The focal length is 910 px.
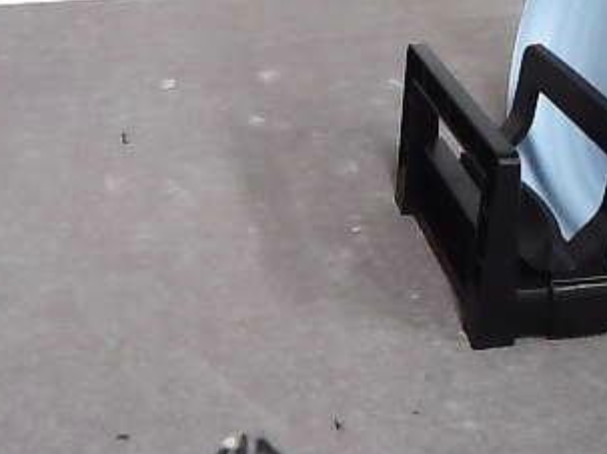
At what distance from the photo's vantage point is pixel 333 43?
0.64 metres

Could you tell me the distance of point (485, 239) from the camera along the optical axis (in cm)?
32.3

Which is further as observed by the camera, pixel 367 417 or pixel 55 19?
pixel 55 19

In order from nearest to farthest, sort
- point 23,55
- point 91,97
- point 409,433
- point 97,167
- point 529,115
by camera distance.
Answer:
point 409,433 → point 529,115 → point 97,167 → point 91,97 → point 23,55

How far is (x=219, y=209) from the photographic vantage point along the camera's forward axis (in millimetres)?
434

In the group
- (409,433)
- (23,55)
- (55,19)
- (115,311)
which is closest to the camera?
(409,433)

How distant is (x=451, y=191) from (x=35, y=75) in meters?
0.33

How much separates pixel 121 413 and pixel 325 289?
107 mm

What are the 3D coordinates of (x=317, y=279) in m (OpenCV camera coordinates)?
(0.006, 0.022, 0.382)

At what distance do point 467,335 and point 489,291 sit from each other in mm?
24

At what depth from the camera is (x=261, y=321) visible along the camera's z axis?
35.6cm

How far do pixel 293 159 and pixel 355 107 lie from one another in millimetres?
77

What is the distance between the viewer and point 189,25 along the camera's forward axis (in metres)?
0.67

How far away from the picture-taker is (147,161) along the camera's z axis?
48.0 cm

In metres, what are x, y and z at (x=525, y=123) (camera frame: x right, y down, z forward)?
(0.097, -0.045, 0.412)

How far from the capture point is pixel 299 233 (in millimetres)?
416

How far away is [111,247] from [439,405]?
17.0 cm

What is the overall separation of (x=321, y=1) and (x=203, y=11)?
9.3 cm

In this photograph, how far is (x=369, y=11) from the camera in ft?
2.28

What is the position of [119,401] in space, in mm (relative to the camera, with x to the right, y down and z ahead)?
(-65, 61, 314)

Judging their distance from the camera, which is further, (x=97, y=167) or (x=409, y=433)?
(x=97, y=167)

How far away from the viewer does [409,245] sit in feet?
1.34

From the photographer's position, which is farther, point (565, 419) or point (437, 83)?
point (437, 83)
